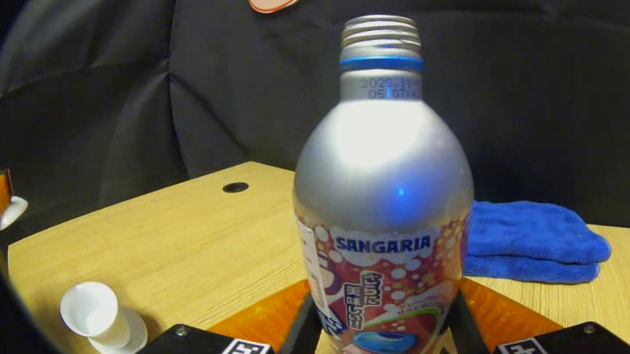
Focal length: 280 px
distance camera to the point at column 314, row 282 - 9.5 cm
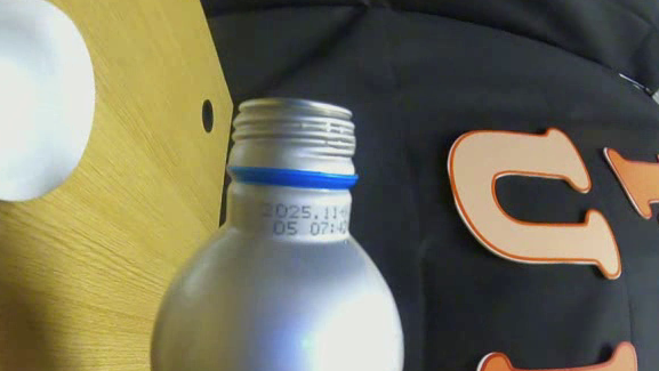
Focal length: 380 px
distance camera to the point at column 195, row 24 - 46.1 cm
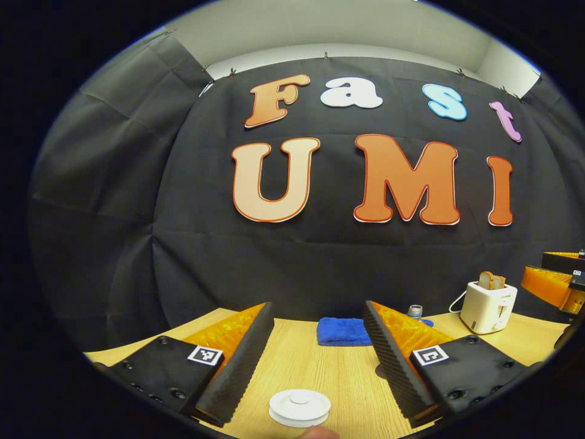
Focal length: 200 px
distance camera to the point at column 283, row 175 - 61.3 cm
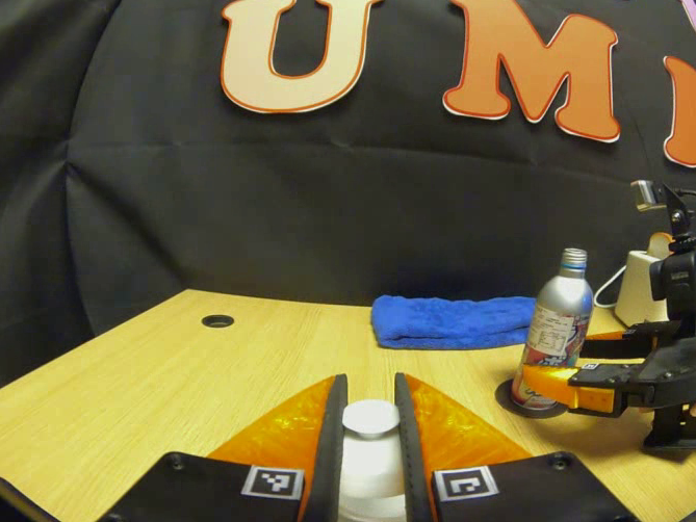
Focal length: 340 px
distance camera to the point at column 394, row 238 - 58.3 cm
